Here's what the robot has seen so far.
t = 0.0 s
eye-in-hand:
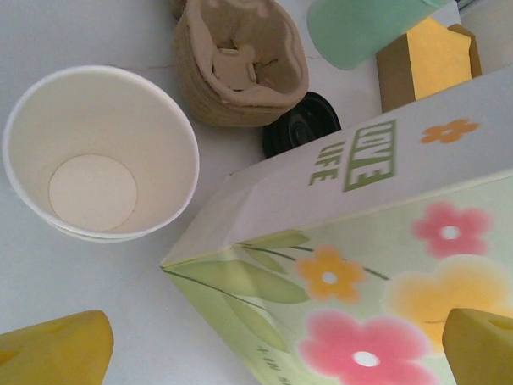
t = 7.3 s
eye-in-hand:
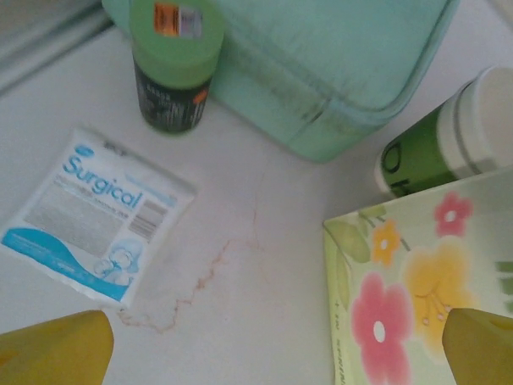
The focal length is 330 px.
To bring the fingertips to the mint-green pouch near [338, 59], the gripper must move 4.3 cm right, 6.2 cm up and 17.8 cm forward.
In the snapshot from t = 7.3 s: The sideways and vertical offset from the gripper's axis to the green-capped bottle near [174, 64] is 5.4 cm left and 6.2 cm up.
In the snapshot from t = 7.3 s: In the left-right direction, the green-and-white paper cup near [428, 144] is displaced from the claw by 11.6 cm right.
